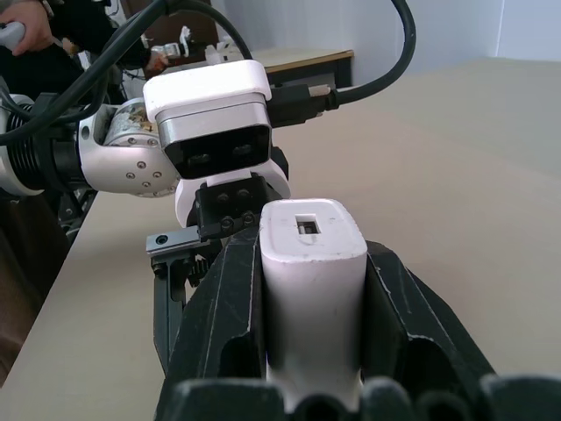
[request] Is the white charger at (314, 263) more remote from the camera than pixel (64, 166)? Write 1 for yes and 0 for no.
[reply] 0
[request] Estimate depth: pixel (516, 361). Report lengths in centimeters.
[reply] It's about 15.3 centimeters away.
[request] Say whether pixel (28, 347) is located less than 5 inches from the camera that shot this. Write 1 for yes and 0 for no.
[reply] 0
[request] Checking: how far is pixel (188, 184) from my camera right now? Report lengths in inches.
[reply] Somewhere near 7.0 inches.
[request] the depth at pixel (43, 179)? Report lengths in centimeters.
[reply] Looks like 22.9 centimeters.
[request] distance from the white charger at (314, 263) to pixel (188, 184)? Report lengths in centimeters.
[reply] 12.4 centimeters
